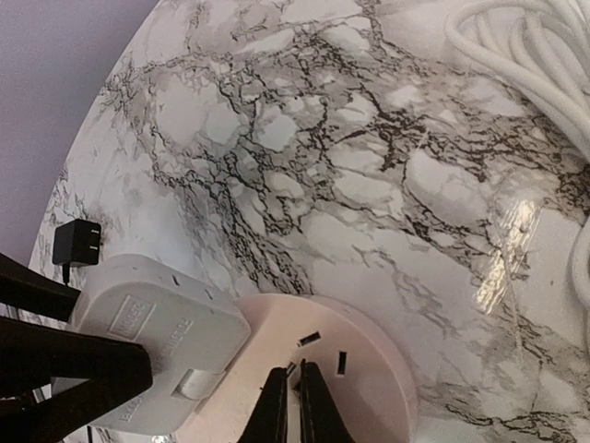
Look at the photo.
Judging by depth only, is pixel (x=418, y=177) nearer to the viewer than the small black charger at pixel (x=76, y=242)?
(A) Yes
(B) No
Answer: A
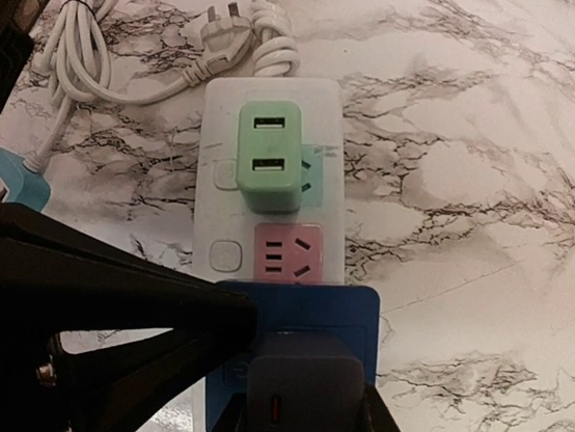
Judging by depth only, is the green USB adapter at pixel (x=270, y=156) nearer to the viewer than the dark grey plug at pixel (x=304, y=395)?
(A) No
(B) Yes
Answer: A
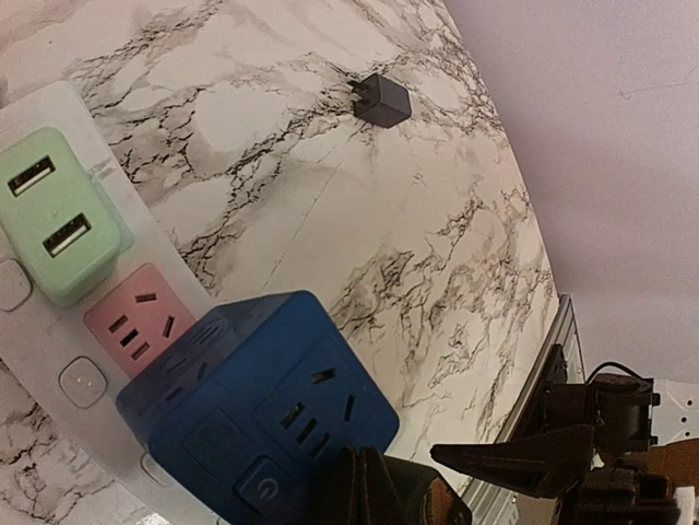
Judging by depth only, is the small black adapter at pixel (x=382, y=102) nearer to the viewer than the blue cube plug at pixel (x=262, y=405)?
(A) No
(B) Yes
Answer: A
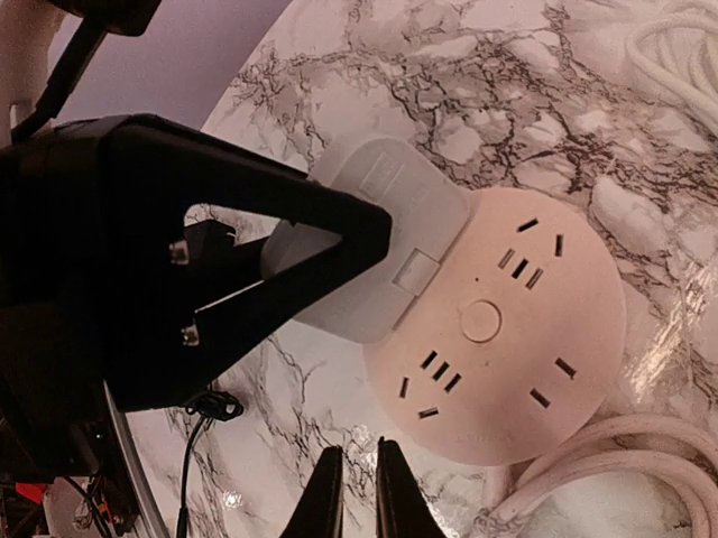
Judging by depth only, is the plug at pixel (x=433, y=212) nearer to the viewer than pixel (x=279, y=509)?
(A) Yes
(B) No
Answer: A
